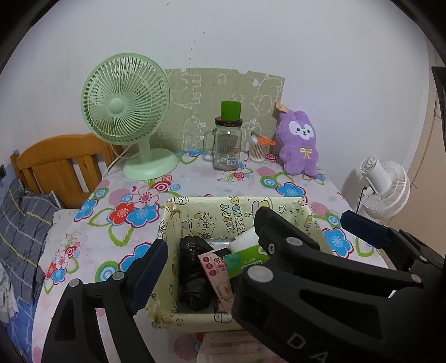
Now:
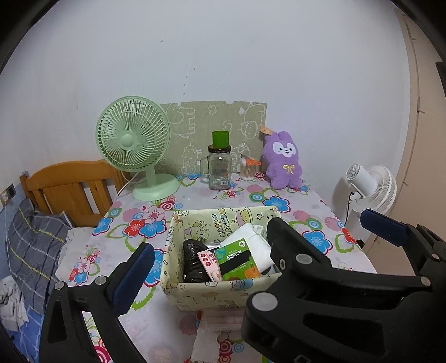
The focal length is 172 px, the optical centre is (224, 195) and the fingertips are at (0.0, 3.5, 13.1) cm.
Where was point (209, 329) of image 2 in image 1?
[213, 360]
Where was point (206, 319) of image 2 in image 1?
[210, 349]
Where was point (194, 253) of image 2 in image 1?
[194, 256]
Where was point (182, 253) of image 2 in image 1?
[178, 255]
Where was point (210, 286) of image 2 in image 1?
[220, 322]
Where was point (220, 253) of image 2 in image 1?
[231, 261]
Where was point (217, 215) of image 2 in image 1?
[228, 205]
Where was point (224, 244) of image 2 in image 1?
[236, 247]
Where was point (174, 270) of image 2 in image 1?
[167, 284]
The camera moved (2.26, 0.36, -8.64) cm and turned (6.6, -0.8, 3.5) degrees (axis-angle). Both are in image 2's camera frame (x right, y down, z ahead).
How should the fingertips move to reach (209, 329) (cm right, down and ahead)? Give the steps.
Match in image 1: (213, 360)
Lens distortion: too large to triangulate
Depth by eye: about 18.2 cm
Right of the camera: about -2.2 cm
Down from the camera: about 18.3 cm
Offset = (right, down, depth) - fingertips = (-2.2, 18.3, 18.2) - (0.0, 3.5, 13.1) = (-2.2, 14.8, 5.1) cm
Between the fingers? no
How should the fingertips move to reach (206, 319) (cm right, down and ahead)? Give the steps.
Match in image 1: (210, 349)
Lens distortion: too large to triangulate
Depth by eye: about 19.5 cm
Right of the camera: about -2.6 cm
Down from the camera: about 17.6 cm
Offset = (right, down, depth) - fingertips = (-2.6, 17.6, 19.5) - (0.0, 3.5, 13.1) = (-2.6, 14.1, 6.4) cm
Between the fingers? no
